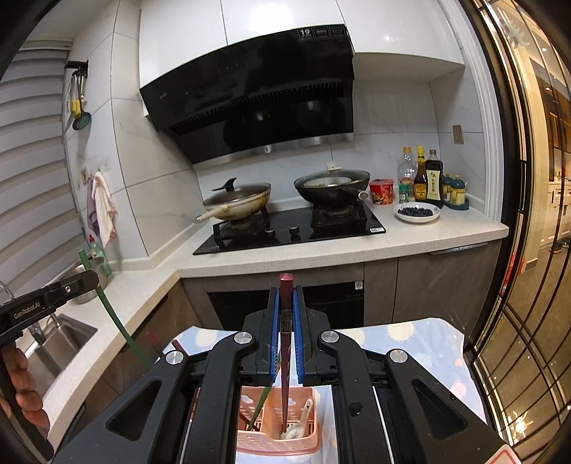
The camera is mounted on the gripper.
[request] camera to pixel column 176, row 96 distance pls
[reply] ~69.9 centimeters.
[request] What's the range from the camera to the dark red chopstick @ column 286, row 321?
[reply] ~11.3 centimeters.
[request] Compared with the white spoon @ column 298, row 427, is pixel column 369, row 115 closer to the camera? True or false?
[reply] False.
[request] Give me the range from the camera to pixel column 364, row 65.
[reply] ~68.1 centimeters.
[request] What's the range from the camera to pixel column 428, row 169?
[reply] ~79.5 centimeters.
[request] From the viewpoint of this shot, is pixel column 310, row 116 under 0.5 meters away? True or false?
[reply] False.
